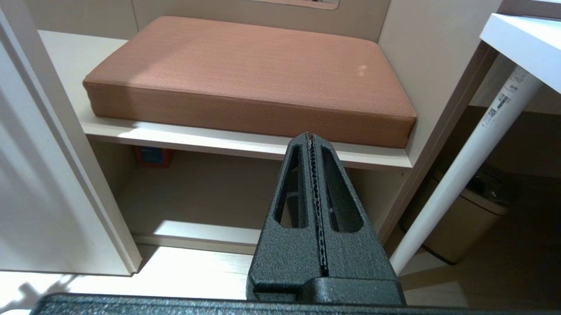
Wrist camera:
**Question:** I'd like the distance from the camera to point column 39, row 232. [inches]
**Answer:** 25.0

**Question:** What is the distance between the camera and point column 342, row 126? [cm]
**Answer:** 59.0

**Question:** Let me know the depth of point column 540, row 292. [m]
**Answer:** 0.865

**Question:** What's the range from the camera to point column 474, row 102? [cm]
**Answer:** 47.7

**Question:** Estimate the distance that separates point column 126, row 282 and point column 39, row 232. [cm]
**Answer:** 24.5

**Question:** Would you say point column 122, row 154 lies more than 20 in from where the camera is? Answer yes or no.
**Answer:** yes

